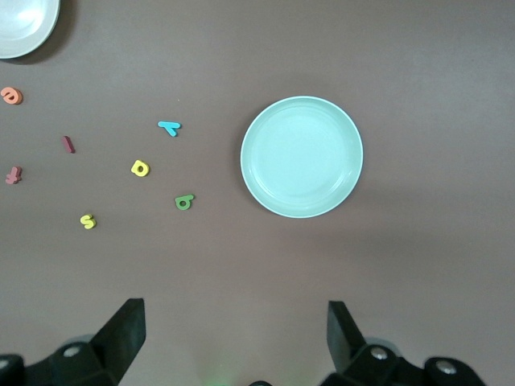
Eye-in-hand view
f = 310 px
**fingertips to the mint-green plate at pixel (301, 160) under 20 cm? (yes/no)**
No.

